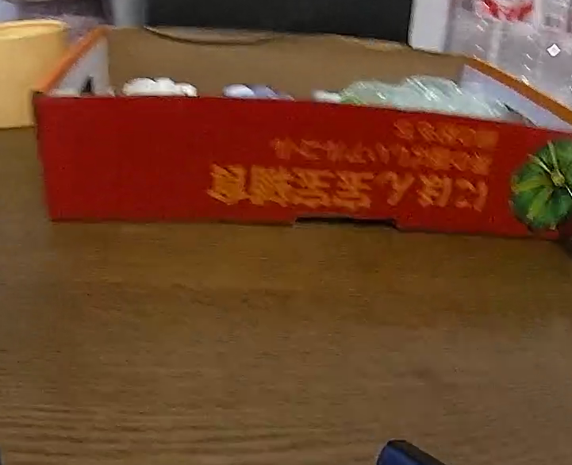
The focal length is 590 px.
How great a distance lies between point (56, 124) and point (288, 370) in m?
0.16

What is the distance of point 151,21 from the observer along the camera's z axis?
529 mm

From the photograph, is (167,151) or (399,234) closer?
(167,151)

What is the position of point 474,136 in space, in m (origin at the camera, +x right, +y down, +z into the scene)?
(0.101, -0.053, 0.305)

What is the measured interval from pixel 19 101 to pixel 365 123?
28.4 centimetres

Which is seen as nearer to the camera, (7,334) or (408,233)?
(7,334)

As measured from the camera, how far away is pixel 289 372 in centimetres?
21.4

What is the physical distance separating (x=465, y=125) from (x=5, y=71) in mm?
333

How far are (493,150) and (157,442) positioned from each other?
0.23 m

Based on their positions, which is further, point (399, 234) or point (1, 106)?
point (1, 106)

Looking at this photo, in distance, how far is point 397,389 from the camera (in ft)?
0.70

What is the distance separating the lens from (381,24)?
21.61 inches

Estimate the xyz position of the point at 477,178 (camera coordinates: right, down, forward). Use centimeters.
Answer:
(10.8, -3.1, 32.0)

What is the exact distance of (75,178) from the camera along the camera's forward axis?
287 millimetres

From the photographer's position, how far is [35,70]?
16.65 inches

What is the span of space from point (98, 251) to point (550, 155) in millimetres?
253

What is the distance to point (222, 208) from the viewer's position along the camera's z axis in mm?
309

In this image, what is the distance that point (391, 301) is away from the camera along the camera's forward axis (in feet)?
0.87

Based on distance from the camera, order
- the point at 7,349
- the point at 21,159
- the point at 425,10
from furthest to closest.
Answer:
the point at 425,10 > the point at 21,159 > the point at 7,349

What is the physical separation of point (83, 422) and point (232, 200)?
0.15m

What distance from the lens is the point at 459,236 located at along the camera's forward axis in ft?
1.11

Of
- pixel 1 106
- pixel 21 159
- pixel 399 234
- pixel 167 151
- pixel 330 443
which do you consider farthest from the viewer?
pixel 1 106

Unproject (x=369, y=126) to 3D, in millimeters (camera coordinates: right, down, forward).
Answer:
(43, -53, 295)
